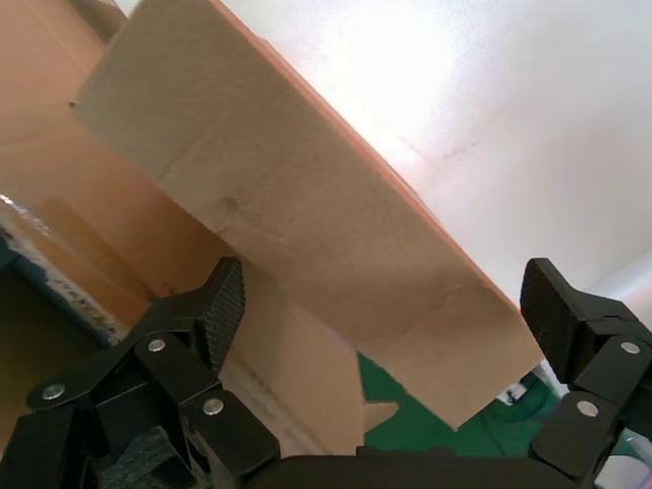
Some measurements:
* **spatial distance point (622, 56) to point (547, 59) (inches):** 2.6
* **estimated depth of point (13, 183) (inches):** 7.4
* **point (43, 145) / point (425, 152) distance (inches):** 10.4
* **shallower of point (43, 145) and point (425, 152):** point (43, 145)
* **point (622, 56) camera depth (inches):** 13.6
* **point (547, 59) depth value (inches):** 13.4
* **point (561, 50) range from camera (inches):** 13.4
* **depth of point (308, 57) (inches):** 12.9
